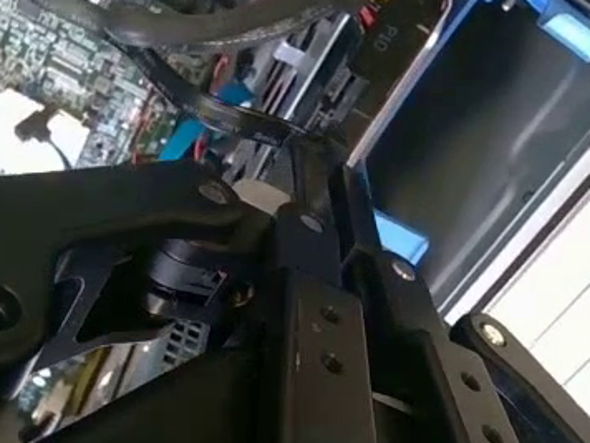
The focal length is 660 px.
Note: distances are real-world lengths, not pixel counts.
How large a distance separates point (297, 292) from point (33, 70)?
0.261m

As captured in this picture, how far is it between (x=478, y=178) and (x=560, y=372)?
0.248 m

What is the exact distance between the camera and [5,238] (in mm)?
80

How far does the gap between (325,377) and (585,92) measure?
137 mm

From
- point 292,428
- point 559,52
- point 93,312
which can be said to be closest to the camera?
point 292,428

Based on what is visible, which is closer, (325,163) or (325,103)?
(325,163)

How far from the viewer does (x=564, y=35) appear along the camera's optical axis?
15.7 centimetres

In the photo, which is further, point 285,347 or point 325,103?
point 325,103

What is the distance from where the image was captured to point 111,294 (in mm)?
108

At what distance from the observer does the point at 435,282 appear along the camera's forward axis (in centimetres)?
20.9

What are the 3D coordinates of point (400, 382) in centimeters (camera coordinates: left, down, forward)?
(-1.6, 2.5, 10.2)

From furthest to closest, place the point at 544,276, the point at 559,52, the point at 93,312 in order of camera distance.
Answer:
1. the point at 544,276
2. the point at 559,52
3. the point at 93,312

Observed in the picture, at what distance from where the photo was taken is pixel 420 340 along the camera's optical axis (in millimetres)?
102

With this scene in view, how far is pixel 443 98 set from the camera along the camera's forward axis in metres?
0.271

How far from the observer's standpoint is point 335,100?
17.7cm

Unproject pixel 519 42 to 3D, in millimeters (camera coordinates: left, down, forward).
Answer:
(-80, -64, 233)

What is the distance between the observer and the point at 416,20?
162 mm

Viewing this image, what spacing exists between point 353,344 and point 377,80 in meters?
0.098

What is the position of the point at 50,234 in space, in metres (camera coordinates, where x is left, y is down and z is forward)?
(0.031, 0.002, 0.084)

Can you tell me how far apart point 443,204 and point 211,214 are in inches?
5.45

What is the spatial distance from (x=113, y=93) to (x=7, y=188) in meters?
0.238

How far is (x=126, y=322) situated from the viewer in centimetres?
10.7

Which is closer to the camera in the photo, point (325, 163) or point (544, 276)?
point (325, 163)
